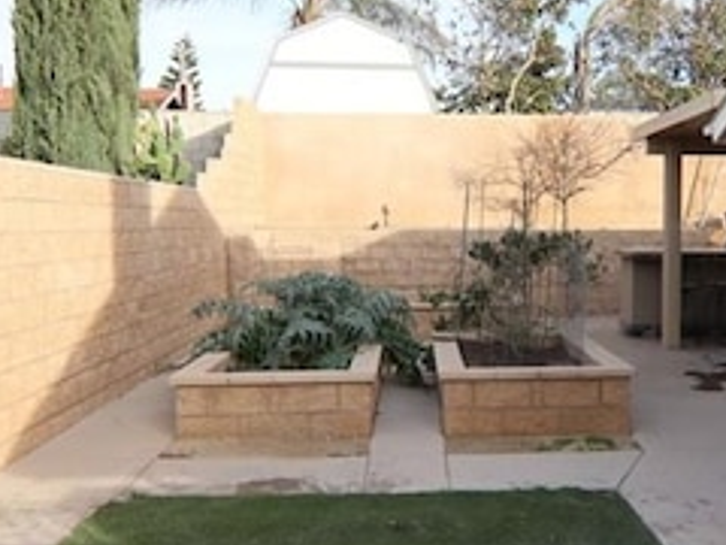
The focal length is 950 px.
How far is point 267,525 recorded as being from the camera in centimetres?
512

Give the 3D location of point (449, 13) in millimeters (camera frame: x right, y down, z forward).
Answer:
(2339, -6735, 24702)

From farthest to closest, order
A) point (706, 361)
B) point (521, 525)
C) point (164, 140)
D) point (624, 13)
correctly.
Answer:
point (624, 13) → point (164, 140) → point (706, 361) → point (521, 525)

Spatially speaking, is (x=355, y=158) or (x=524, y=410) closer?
(x=524, y=410)

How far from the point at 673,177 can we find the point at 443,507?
23.3 ft

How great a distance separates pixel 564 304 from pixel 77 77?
560 centimetres

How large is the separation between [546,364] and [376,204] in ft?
30.5

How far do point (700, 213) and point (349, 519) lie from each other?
12639 mm

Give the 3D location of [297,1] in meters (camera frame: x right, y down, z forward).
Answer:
(-1.36, -6.23, 22.43)

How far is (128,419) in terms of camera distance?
26.1 ft

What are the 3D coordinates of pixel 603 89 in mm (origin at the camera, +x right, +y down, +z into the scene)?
(6177, -4677, 23569)

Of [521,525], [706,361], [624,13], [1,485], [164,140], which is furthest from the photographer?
[624,13]

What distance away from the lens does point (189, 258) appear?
465 inches

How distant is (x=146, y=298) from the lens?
9.95 m

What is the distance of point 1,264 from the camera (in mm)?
6482

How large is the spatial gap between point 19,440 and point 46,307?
3.26 feet

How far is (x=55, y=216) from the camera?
749 centimetres

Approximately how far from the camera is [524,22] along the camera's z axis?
23.5 metres

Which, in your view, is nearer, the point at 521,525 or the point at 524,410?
the point at 521,525

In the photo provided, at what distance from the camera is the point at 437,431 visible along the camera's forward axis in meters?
7.07

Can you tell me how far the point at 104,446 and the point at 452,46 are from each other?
19444mm

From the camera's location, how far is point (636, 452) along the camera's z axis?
629 centimetres

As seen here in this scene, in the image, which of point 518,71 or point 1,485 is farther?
point 518,71
